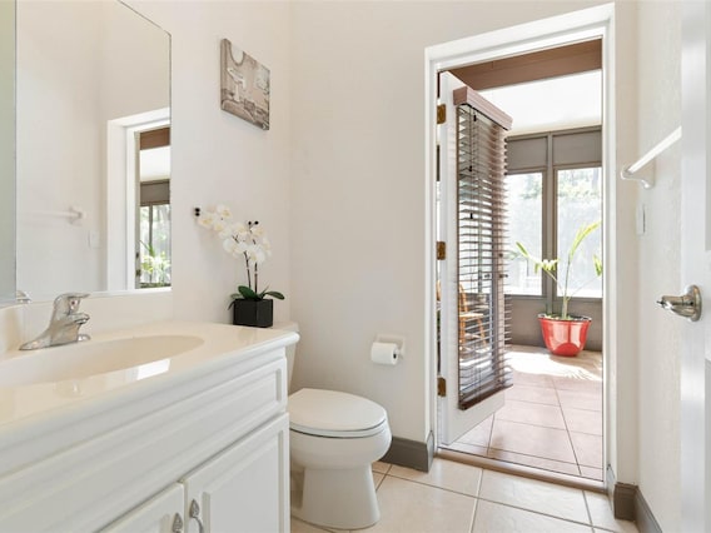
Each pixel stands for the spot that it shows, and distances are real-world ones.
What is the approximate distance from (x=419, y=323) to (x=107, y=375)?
1.39m

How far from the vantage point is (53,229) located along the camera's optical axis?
1105 millimetres

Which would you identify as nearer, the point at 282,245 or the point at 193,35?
the point at 193,35

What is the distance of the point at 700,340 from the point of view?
0.69 m

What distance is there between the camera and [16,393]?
24.5 inches

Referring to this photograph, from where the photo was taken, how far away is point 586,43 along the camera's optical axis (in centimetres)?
210

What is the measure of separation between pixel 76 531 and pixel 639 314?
178 cm

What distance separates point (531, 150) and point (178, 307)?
14.2ft

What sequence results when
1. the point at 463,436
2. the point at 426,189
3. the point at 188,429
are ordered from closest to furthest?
the point at 188,429 < the point at 426,189 < the point at 463,436

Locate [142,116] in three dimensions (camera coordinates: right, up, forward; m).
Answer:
(-0.76, 0.53, 1.35)

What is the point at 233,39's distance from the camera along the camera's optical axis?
175 cm

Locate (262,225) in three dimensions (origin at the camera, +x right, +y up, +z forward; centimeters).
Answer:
(-47, 21, 193)

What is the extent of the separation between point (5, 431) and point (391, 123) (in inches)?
71.1

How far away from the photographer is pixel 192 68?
5.03ft

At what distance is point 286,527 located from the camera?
1.13 metres

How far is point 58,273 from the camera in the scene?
1.12 metres

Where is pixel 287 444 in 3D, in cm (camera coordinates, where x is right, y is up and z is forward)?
(-20, -53, 114)

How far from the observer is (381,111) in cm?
193

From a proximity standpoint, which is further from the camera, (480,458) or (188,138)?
(480,458)

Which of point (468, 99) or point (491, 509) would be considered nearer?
point (491, 509)

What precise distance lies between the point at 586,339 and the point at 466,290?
281 cm

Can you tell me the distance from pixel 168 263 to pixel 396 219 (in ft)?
3.44

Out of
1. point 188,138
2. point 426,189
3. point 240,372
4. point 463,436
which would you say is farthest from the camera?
point 463,436
